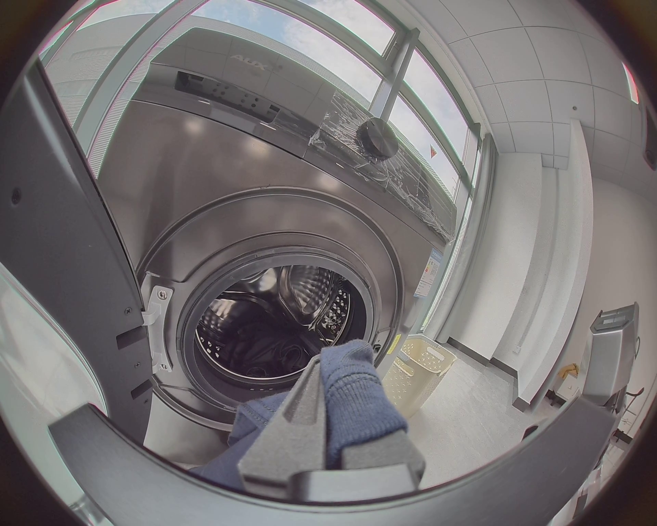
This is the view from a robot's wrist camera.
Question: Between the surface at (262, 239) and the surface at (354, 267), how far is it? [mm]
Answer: roughly 136 millimetres

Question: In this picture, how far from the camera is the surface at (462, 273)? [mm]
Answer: roughly 1707 millimetres

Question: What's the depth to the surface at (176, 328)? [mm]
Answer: roughly 167 millimetres

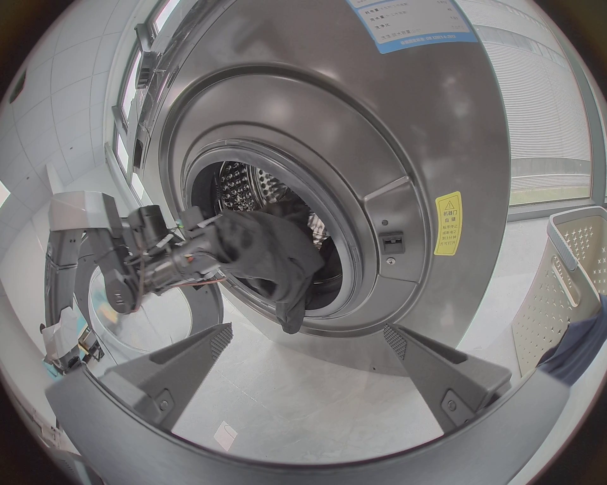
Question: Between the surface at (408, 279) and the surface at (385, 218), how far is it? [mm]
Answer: roughly 72 millimetres

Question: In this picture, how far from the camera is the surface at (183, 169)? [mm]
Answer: roughly 204 millimetres

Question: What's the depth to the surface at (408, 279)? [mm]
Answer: roughly 146 millimetres

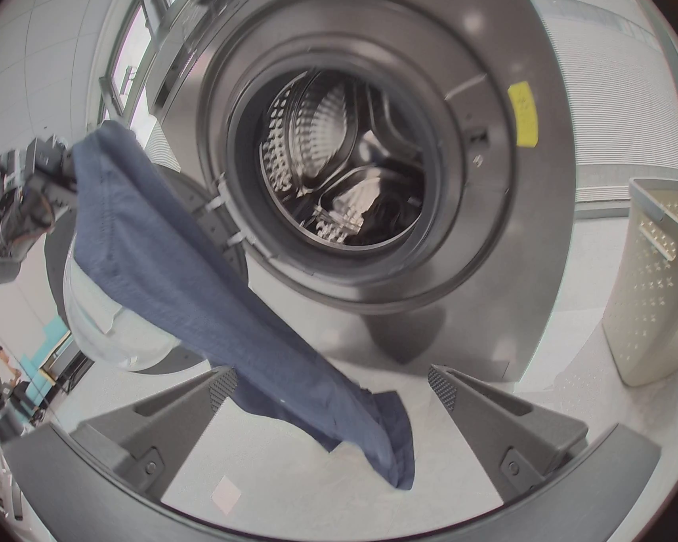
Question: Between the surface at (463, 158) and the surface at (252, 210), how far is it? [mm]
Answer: roughly 319 millimetres

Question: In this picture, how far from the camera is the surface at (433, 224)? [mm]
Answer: roughly 215 millimetres

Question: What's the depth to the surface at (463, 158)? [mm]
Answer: roughly 163 millimetres

